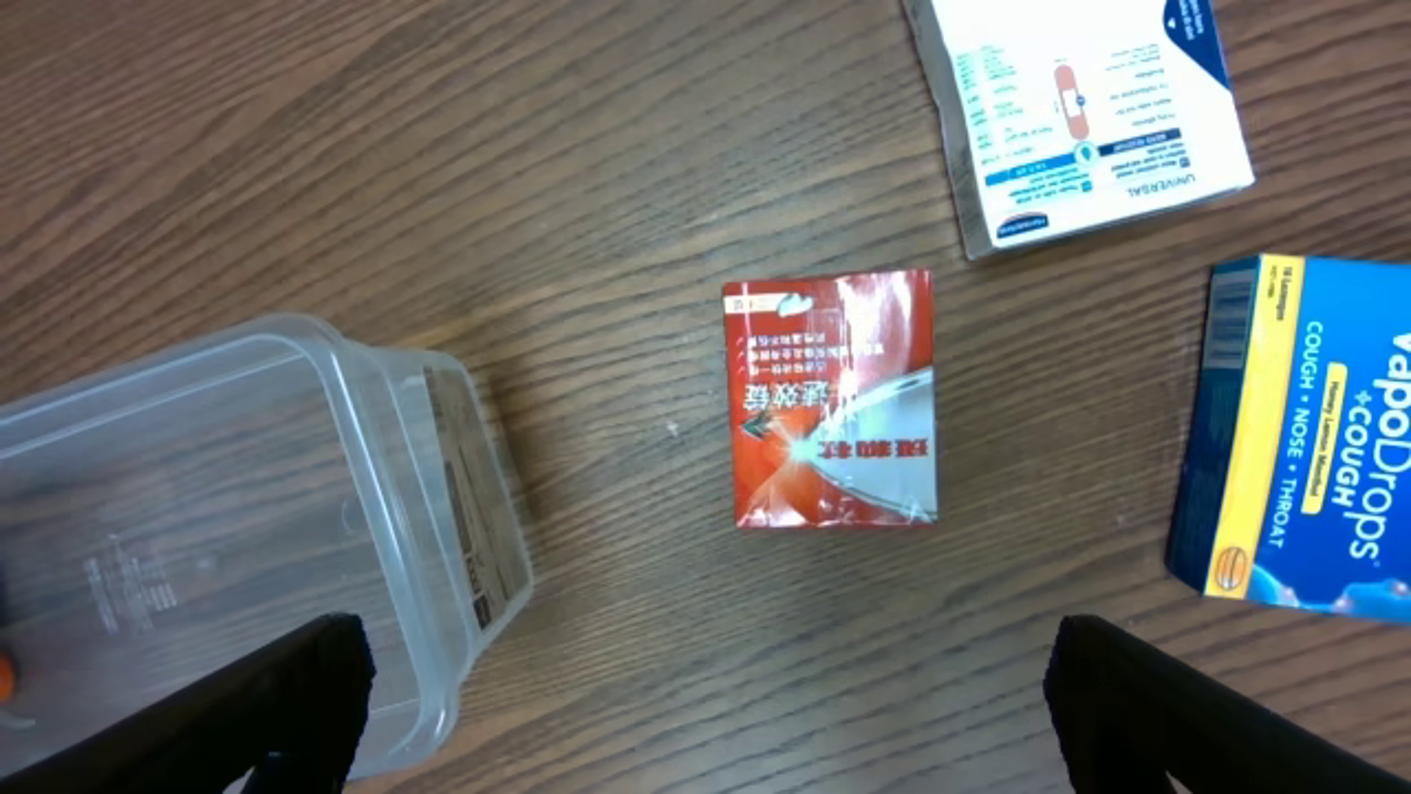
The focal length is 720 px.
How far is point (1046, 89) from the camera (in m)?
0.220
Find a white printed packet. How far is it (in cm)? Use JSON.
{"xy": [1083, 89], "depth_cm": 21.9}
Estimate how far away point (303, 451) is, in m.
0.309
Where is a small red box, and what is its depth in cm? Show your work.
Location: (832, 402)
Edges: (827, 276), (834, 525)
Size in the image = √((834 - 827)² + (525 - 276)²) = 249 px
Actual size ≈ 8.5 cm
Depth = focal length · actual size / size in the image = 720 · 8.5 / 249 = 24.6 cm
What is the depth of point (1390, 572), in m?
0.221
